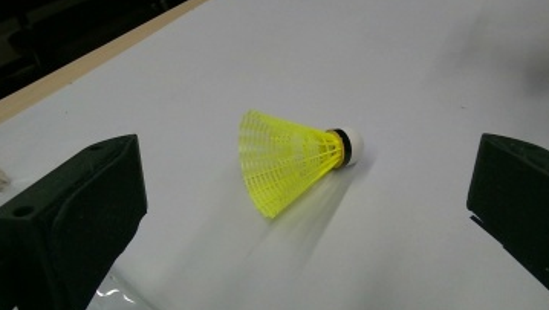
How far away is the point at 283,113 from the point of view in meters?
0.286

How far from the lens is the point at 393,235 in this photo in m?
0.192

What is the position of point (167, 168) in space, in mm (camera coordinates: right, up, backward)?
(-81, -10, -253)

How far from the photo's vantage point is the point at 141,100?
0.326 metres

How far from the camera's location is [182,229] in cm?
21.3

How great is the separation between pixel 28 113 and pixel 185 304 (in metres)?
0.276

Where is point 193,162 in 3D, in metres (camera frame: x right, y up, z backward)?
(-0.062, -0.006, -0.255)

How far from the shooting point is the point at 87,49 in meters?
0.969

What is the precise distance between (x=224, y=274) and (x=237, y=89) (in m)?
0.187

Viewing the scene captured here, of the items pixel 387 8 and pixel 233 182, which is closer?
pixel 233 182

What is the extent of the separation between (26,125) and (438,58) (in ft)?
1.314

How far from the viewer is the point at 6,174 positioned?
0.269 m

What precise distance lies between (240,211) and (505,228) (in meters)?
0.160

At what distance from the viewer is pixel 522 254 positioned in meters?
0.075

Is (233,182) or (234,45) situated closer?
(233,182)

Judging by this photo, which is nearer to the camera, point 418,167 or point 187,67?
point 418,167

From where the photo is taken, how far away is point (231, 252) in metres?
0.197
